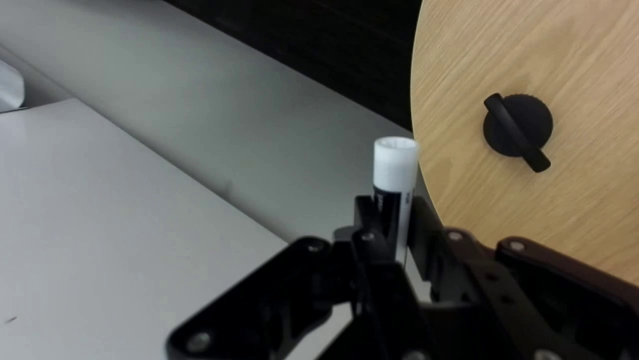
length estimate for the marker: 5 cm
